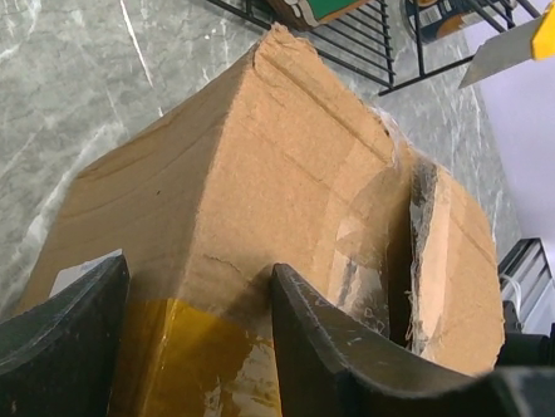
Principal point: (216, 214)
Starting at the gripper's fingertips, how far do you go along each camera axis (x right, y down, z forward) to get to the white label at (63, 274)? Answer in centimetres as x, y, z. -5.9, 0.8, 6.0
